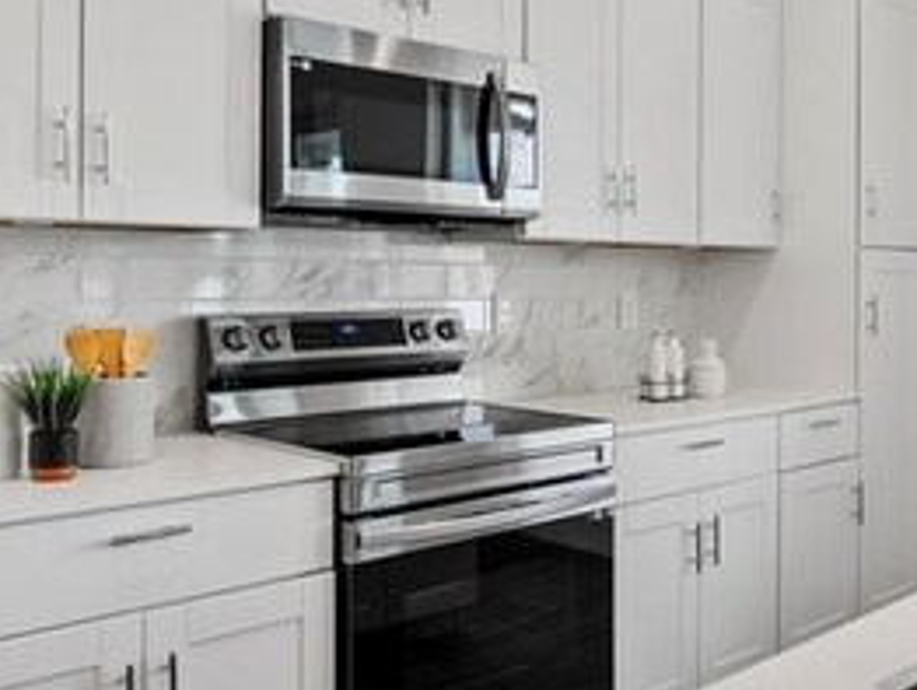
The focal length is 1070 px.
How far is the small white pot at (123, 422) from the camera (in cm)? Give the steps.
Opposite edges: (118, 377), (118, 468)
Real size ≈ 17.2 cm
Size in pixels = 468 - 377 = 91 px
Distance from the camera = focal length * real size / size in pixels = 1070 * 17.2 / 91 = 202.2 cm
